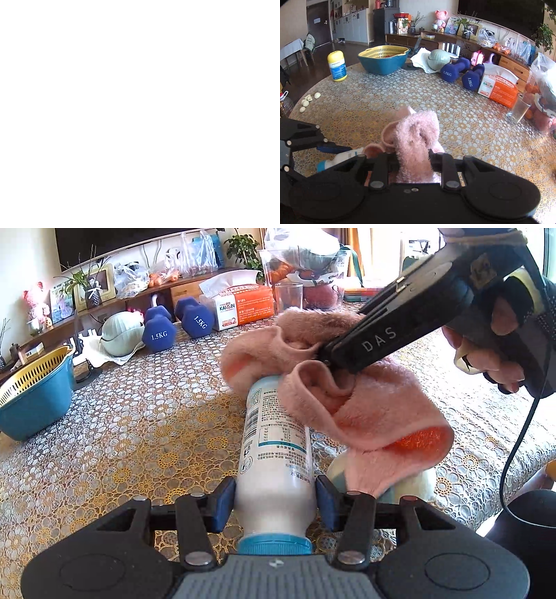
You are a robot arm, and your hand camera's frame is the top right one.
How far does point column 397, row 165 lie from the point of view of this shot? Answer: 3.6 in
Can you tell how far the fluffy pink cloth @ column 416, row 136 is from the camera? Answer: 4.3 in
What's the depth of the bottle @ column 345, row 156 in this frame? Answer: 6.3 in
Can you tell how far the orange tissue box @ column 499, row 86 is from the camera? Answer: 12.6 in
